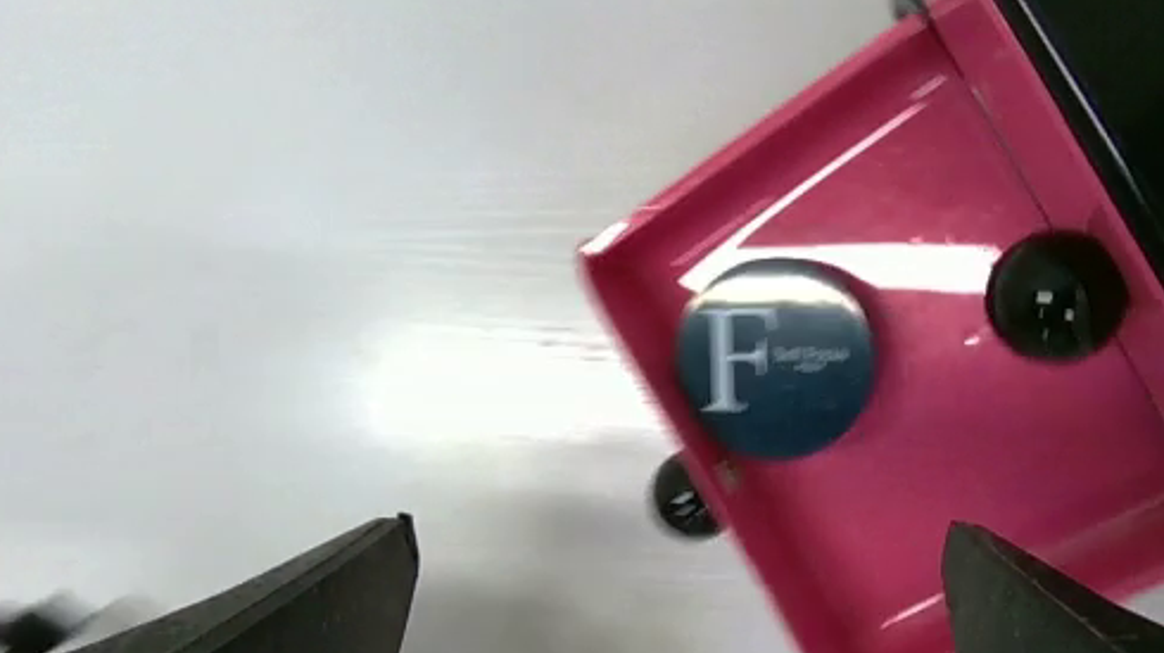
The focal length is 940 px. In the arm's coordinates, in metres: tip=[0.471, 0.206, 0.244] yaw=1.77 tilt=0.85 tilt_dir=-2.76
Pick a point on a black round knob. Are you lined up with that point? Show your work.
Black round knob: pixel (1055, 295)
Going straight down, the gripper lands at: (788, 464)
Gap right in the picture ~ 0.068 m
Gap up in the picture ~ 0.045 m
Picture right, in the arm's axes = (cos(yaw), sin(yaw)) = (cos(1.77), sin(1.77)) = (-0.198, 0.980)
Picture up, in the arm's axes = (-sin(yaw), cos(yaw)) = (-0.980, -0.198)
Move = gap right * picture right + gap up * picture up = 0.068 * (-0.198, 0.980) + 0.045 * (-0.980, -0.198) = (-0.058, 0.058) m
New position = tip + move = (0.471, 0.206) + (-0.058, 0.058) = (0.413, 0.264) m
Distance to move = sqrt((-0.058)**2 + 0.058**2) = 0.082 m
Lined up (within 0.02 m)? 0.082 >= 0.02, so no
